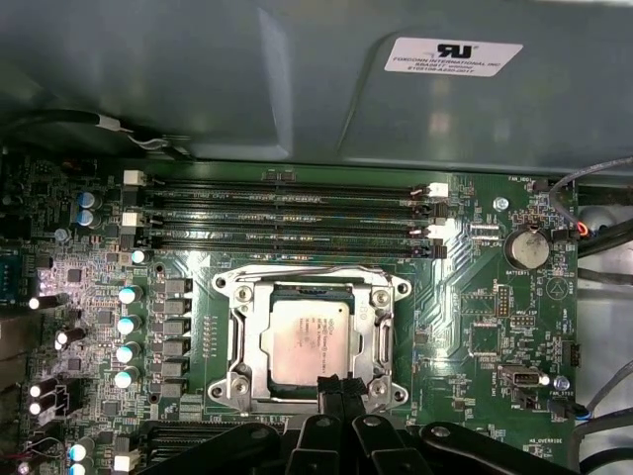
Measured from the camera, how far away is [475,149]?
177mm

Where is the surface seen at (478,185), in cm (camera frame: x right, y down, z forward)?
(8.7, -3.1, 20.9)

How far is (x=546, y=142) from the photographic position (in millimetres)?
160

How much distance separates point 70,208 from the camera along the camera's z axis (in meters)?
0.199

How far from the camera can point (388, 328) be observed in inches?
7.80

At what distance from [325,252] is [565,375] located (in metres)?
0.145

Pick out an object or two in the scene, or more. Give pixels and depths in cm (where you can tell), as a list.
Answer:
- thin wire lever (308,270)
- cpu cover (249,335): 19.5 cm

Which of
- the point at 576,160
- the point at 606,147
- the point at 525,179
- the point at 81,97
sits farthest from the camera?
the point at 525,179

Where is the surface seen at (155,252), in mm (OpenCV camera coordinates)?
(-83, 5, 200)

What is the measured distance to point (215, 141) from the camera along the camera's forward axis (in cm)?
18.8

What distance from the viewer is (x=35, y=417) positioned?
0.195 meters

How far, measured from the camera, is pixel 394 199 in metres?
0.204

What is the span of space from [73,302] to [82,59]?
132mm

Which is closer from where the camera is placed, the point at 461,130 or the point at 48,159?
the point at 461,130

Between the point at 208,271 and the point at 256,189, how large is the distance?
4.9 cm

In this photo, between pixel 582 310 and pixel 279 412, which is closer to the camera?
pixel 279 412

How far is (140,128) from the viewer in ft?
0.560

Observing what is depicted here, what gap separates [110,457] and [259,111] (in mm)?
185
